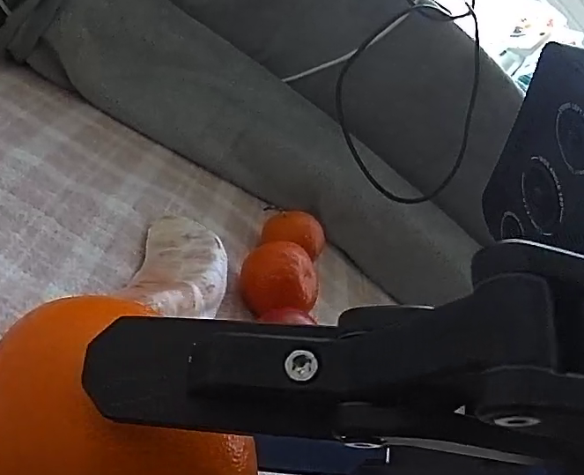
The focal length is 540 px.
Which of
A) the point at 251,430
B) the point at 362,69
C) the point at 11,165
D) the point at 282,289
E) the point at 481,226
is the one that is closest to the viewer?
the point at 251,430

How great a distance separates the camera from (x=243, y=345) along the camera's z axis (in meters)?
0.082

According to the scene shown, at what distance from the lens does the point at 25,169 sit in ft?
0.743

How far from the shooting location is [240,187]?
371 mm

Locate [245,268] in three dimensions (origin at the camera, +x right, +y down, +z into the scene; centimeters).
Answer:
(-2.3, 1.5, 26.4)

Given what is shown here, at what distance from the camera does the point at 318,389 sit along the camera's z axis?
0.260 ft

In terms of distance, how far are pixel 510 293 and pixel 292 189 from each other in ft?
1.058

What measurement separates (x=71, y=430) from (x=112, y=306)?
3.2 cm

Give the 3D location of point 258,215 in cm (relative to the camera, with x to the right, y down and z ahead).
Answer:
(-2.2, -1.4, 35.8)

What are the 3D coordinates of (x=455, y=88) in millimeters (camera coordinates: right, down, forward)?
(135, -121, 410)

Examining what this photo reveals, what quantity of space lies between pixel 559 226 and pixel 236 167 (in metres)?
0.256

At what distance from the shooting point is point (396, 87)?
0.410m

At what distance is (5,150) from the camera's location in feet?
0.746

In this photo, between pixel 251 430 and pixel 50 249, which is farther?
pixel 50 249

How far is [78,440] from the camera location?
0.294 feet

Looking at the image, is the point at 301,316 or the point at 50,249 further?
the point at 301,316

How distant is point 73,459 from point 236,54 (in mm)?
339

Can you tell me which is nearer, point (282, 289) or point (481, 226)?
point (282, 289)

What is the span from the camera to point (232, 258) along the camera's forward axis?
0.951 ft

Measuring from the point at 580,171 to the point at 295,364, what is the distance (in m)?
0.093

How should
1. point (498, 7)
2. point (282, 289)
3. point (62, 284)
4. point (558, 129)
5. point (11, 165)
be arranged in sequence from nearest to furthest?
1. point (558, 129)
2. point (62, 284)
3. point (11, 165)
4. point (282, 289)
5. point (498, 7)

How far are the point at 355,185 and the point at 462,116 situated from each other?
0.386ft

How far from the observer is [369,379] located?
7.6 centimetres
